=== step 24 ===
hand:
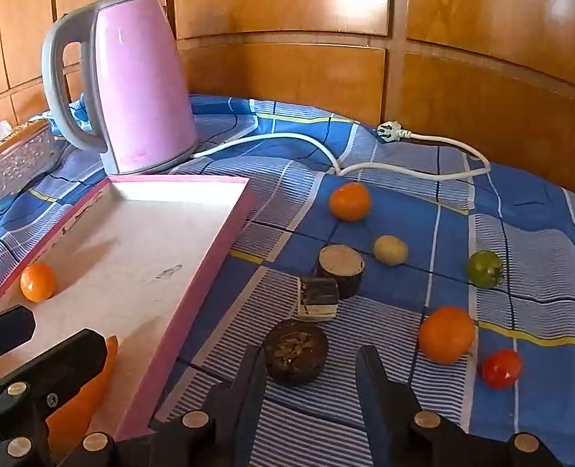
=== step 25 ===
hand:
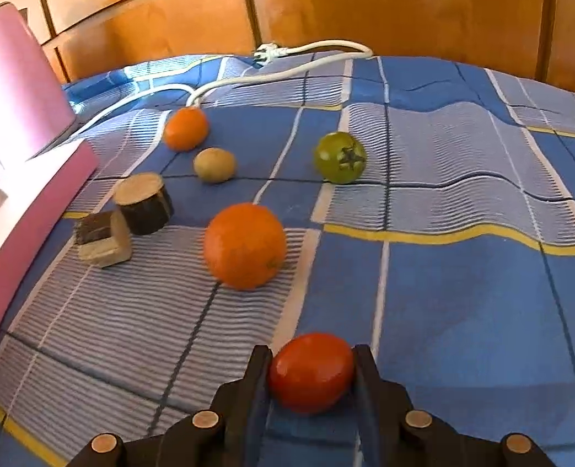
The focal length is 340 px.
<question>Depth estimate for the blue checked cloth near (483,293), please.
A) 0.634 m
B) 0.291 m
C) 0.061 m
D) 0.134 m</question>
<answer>D)</answer>
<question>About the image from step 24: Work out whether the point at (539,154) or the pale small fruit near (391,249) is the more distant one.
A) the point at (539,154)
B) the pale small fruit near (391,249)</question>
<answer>A)</answer>
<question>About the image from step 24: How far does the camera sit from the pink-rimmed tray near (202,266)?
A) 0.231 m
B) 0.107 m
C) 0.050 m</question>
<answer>A)</answer>
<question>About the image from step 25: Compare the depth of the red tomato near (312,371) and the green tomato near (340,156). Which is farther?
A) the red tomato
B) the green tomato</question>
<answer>B)</answer>
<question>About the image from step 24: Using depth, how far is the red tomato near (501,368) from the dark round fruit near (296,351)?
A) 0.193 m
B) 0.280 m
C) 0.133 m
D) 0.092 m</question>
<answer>C)</answer>
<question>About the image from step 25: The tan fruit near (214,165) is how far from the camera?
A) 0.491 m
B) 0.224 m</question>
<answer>B)</answer>
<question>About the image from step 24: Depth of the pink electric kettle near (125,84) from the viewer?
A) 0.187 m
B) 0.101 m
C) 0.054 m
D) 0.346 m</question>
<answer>D)</answer>
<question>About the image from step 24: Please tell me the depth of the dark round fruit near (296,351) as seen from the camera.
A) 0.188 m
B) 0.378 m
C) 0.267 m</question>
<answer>A)</answer>
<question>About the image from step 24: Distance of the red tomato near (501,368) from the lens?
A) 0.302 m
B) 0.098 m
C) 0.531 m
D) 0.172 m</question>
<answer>D)</answer>
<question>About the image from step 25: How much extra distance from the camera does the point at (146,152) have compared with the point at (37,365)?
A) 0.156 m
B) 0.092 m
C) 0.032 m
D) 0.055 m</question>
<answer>A)</answer>
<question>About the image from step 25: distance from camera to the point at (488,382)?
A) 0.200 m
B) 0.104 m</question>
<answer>B)</answer>
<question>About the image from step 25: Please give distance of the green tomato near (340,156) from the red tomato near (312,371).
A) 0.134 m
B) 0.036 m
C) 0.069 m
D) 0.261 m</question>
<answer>A)</answer>
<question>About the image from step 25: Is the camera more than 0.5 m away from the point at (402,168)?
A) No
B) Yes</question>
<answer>A)</answer>
